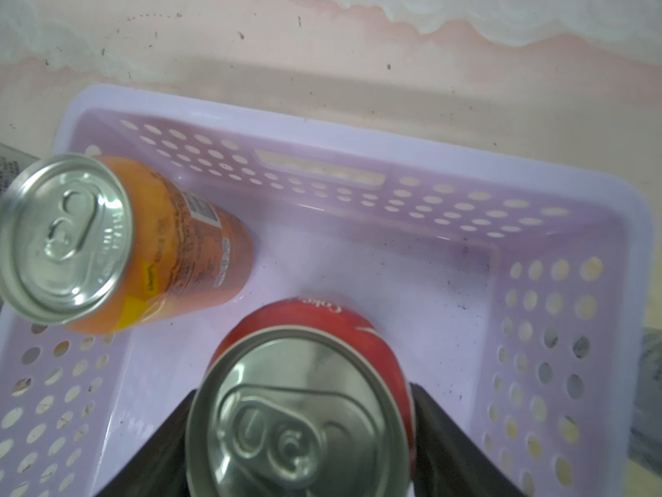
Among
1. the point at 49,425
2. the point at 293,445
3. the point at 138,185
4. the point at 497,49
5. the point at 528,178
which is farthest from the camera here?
the point at 497,49

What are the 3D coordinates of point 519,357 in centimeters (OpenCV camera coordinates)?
(9.4, 5.1, 15.2)

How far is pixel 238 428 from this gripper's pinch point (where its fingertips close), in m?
0.03

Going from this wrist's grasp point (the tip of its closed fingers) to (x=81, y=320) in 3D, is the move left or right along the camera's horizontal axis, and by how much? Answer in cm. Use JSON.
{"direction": "left", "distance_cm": 7.3}

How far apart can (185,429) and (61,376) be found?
0.15 meters

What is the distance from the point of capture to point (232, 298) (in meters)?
0.19

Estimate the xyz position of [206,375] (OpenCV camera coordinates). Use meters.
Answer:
(-0.033, 0.031, 0.070)

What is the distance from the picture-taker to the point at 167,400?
0.19 meters

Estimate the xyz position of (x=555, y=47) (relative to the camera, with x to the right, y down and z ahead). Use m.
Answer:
(0.154, -0.130, 0.207)

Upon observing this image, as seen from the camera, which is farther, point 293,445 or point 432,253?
point 432,253

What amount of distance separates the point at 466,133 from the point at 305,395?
0.652 feet

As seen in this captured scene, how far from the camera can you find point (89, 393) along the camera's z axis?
16.9 cm

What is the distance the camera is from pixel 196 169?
0.18 meters

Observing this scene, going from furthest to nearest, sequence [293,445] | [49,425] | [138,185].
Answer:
[49,425] → [138,185] → [293,445]

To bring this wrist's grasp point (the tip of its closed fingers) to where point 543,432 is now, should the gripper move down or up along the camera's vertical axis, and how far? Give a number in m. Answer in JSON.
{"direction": "down", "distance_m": 0.024}

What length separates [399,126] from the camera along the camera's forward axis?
20.5 centimetres

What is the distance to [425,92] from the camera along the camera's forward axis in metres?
0.21

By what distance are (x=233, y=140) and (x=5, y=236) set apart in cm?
9.2

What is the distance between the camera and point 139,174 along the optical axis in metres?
0.10

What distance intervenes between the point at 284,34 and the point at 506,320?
0.24m

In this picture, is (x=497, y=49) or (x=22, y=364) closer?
(x=22, y=364)

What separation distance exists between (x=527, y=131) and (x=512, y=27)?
73 millimetres

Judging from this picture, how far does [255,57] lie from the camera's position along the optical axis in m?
0.22

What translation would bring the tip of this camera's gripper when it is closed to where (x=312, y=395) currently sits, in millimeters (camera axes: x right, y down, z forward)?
(4, -15, -26)

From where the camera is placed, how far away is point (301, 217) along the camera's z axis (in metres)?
0.20

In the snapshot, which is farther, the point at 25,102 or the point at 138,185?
the point at 25,102

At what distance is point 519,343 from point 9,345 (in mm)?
252
